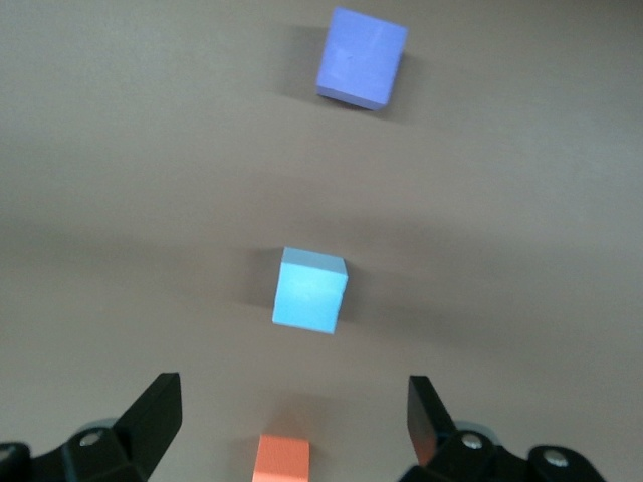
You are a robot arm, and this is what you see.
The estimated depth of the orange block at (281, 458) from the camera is 44.2 centimeters.
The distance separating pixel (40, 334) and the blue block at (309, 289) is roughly 31.3 centimeters.
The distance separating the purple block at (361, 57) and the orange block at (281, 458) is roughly 42.4 centimeters.
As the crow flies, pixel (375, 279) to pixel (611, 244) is 26.3 centimeters.
